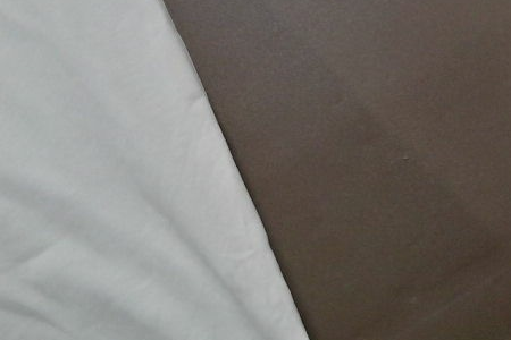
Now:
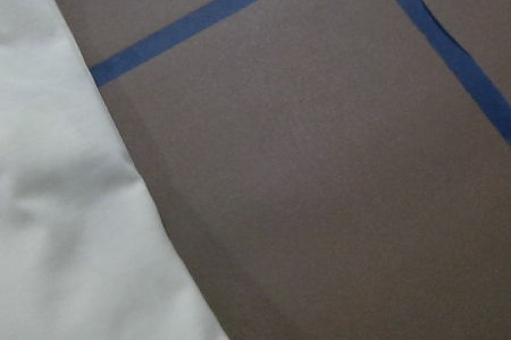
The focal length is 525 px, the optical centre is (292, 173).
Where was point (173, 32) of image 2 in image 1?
out of view
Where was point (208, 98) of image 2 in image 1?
out of view
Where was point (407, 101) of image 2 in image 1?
out of view
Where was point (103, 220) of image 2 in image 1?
out of view
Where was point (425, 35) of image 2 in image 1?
out of view
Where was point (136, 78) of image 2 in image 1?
out of view
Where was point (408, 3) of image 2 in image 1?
out of view
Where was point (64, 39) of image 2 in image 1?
out of view
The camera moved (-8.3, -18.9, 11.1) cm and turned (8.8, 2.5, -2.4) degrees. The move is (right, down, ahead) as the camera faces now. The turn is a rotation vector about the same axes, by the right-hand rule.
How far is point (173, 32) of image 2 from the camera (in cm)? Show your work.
In image 1: out of view, so can't triangulate
Estimated depth ≈ 21.9 cm
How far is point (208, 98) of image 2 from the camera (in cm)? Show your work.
In image 1: out of view, so can't triangulate
Estimated depth ≈ 20.8 cm
